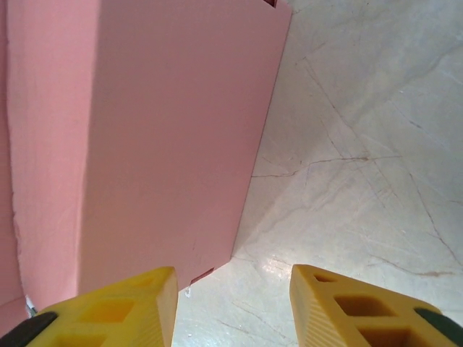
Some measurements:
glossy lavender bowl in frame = False
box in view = True
